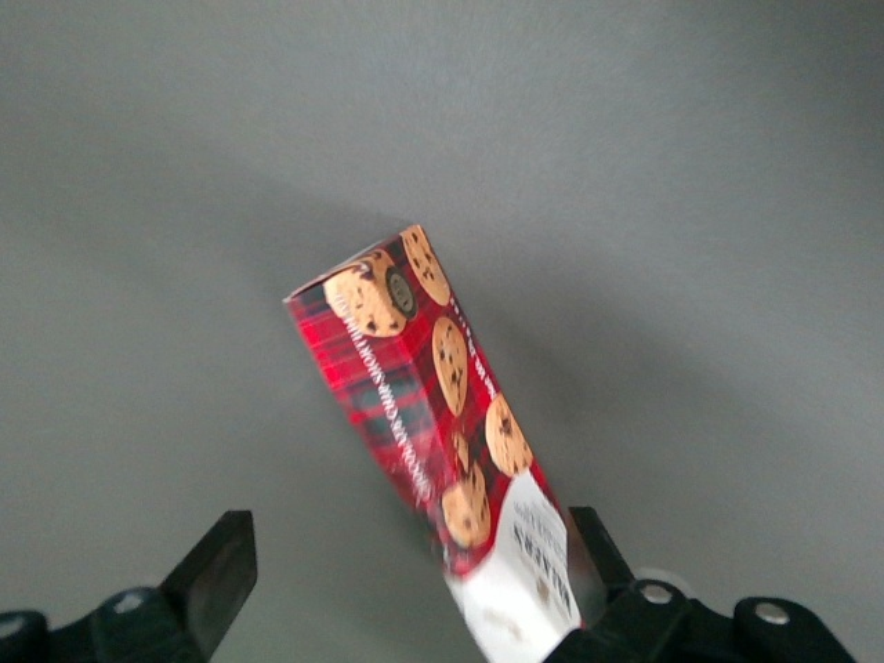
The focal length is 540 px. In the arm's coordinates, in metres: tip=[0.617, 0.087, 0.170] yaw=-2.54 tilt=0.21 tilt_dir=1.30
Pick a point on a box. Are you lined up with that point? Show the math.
Box: pixel (430, 415)
Spot straight below the gripper: (455, 378)
Gap right in the image ≈ -0.006 m
Gap up in the image ≈ -0.004 m
Image right, in the arm's axes = (cos(yaw), sin(yaw)) = (cos(-2.54), sin(-2.54)) = (-0.824, -0.566)
Image up, in the arm's axes = (-sin(yaw), cos(yaw)) = (0.566, -0.824)
Move = gap right × image right + gap up × image up = -0.006 × (-0.824, -0.566) + (-0.004) × (0.566, -0.824) = (0.003, 0.007) m
Goal = tip + move = (0.617, 0.087) + (0.003, 0.007) = (0.620, 0.094) m
Length of the move = √(0.003² + 0.007²) = 0.008 m
Lined up (within 0.02 m)? 0.008 < 0.02, so yes
